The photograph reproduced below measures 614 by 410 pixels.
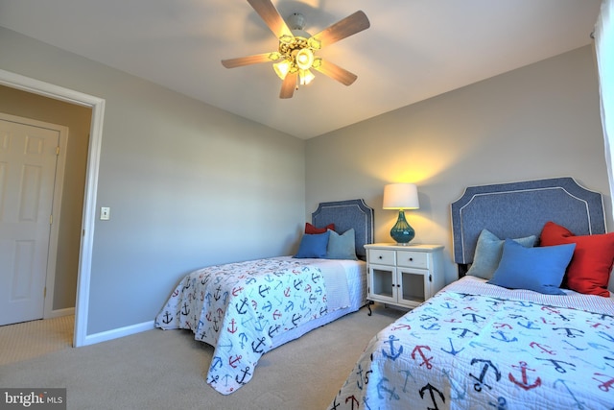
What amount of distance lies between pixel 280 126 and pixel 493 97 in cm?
255

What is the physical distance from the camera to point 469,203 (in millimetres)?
2574

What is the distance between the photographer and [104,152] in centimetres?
230

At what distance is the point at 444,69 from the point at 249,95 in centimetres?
200

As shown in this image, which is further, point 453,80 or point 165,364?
point 453,80

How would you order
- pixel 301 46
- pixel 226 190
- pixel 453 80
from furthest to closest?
pixel 226 190 > pixel 453 80 > pixel 301 46

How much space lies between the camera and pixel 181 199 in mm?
2773

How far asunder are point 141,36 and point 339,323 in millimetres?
3117

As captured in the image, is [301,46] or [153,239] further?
[153,239]

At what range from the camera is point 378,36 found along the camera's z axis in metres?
1.98

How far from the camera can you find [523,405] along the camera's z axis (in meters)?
0.71

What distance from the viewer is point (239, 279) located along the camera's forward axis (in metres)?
2.05

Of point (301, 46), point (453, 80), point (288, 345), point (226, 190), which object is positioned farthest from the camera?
point (226, 190)

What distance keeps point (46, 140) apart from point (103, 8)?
205 cm

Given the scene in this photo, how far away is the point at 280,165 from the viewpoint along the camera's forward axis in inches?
152

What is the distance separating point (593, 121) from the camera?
204 centimetres

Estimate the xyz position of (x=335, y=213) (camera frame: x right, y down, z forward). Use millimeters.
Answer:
(416, 127, 3725)

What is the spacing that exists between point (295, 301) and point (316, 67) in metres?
1.92

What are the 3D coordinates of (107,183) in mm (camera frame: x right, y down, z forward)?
(-1819, -193, 2316)

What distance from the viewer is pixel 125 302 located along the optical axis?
92.7 inches

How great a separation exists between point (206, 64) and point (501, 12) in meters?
2.35

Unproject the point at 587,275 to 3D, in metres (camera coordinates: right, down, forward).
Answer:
(1.88, 0.47, 1.70)
